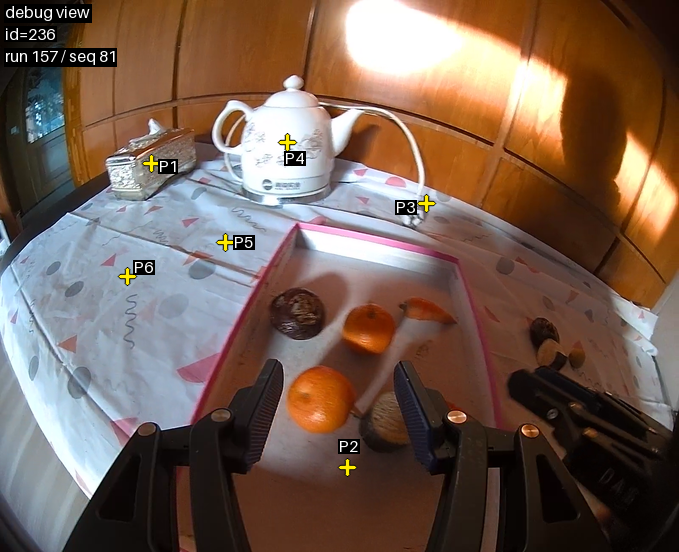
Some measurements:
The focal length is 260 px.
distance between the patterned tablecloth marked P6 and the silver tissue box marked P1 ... 26.4 cm.
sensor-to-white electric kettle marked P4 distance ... 30.9 cm.
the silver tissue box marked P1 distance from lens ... 33.8 cm.
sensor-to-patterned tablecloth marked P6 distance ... 22.5 cm.
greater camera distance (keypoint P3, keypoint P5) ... Keypoint P3.
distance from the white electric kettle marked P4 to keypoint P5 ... 16.2 cm.
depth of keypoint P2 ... 13.7 cm.
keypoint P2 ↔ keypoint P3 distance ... 43.5 cm.
